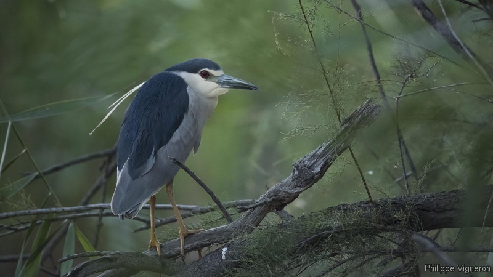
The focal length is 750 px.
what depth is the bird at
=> Looks like 137 cm.
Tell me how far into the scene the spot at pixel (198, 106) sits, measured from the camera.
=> Close to 143 cm.
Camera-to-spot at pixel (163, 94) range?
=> Around 139 cm.
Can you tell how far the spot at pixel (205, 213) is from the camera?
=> About 138 cm.
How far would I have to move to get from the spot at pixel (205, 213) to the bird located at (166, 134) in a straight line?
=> Estimated: 16 cm.
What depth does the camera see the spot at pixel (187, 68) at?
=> Estimated at 145 cm.
